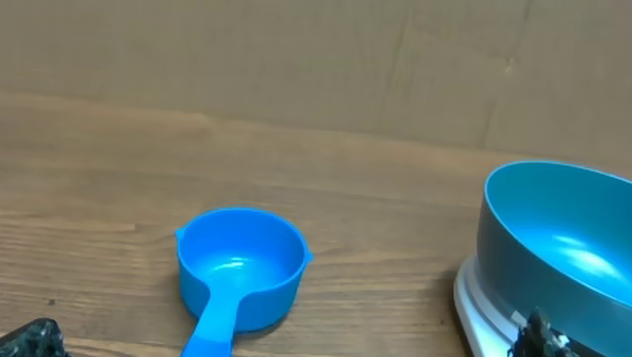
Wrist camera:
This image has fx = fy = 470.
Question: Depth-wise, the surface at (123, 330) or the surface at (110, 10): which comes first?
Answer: The surface at (123, 330).

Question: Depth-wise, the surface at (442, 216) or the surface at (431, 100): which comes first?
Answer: The surface at (442, 216).

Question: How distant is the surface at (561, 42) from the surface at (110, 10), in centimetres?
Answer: 55.6 centimeters.

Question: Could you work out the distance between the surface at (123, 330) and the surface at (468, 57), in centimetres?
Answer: 50.7 centimeters.

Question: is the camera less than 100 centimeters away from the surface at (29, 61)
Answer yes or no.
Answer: Yes.

